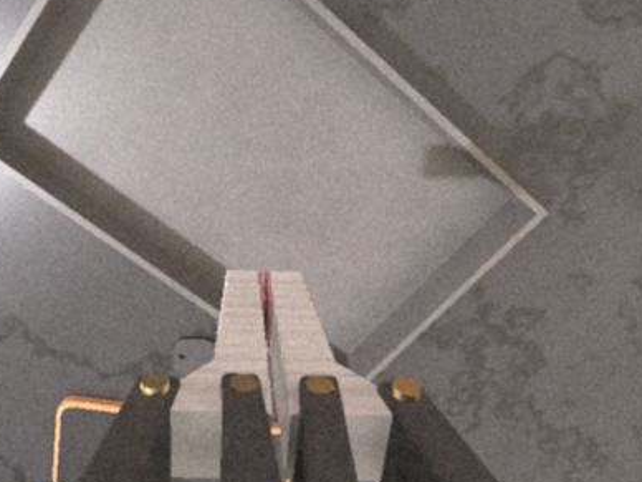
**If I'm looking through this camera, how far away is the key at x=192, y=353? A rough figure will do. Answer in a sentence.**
Seen from the camera, the key at x=192, y=353 lies at a depth of 26 cm.

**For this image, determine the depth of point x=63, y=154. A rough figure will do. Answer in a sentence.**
From where the picture was taken, point x=63, y=154 is about 21 cm away.

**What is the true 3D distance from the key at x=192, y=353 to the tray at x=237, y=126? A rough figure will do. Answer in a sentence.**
Going straight from the key at x=192, y=353 to the tray at x=237, y=126 covers 13 cm.

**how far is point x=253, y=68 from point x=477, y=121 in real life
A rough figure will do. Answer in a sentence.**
The distance of point x=477, y=121 from point x=253, y=68 is about 11 cm.

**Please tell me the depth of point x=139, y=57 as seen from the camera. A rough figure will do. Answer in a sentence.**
Point x=139, y=57 sits 20 cm from the camera.

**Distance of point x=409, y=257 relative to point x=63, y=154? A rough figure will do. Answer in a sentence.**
The 3D distance between point x=63, y=154 and point x=409, y=257 comes to 19 cm.

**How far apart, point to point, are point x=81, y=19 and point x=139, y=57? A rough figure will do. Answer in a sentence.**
The straight-line distance between point x=81, y=19 and point x=139, y=57 is 3 cm.

